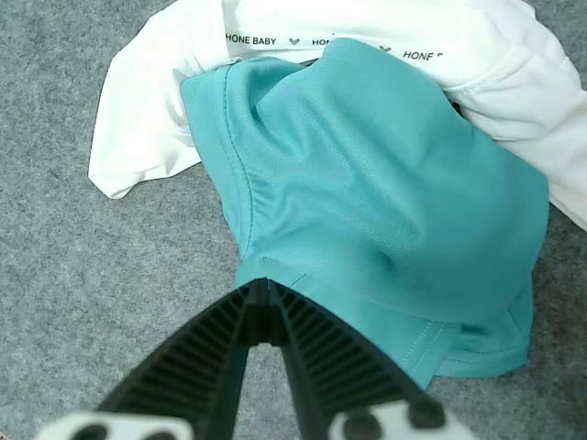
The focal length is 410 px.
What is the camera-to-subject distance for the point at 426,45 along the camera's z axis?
0.646 feet

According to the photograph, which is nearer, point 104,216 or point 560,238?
point 560,238

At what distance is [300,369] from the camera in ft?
0.303

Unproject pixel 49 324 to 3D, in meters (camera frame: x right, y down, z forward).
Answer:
(-0.151, 0.065, 0.260)

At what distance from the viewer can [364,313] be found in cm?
22.0

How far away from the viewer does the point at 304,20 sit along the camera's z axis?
0.685ft

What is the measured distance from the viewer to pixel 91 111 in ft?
0.878

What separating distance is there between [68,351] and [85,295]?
36mm

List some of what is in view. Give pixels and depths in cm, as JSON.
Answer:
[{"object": "teal shirt", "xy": [368, 183], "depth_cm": 17.8}, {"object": "white shirt", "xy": [146, 118], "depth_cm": 23.6}]

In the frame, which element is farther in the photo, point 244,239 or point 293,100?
point 244,239

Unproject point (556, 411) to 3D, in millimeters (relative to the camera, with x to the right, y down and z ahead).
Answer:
(143, 103, 224)

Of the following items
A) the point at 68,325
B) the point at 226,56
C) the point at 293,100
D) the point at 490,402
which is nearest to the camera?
the point at 293,100

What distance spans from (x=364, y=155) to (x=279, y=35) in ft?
0.281

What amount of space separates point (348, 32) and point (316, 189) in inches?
3.12

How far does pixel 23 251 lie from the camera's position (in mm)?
266

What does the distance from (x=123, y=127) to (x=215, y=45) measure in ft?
0.272

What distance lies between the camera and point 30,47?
0.276 metres

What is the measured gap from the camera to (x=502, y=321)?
215 mm
